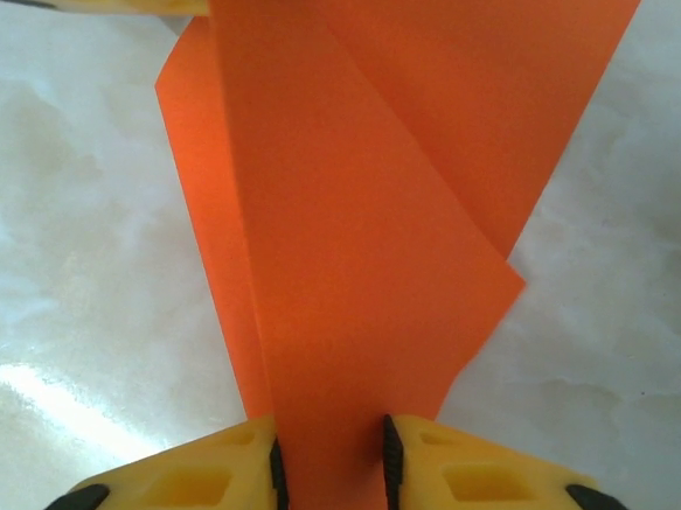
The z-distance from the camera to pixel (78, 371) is 10.9 centimetres.
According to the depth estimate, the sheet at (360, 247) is 9.3 centimetres from the camera.
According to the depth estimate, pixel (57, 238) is 11.2 centimetres from the camera.
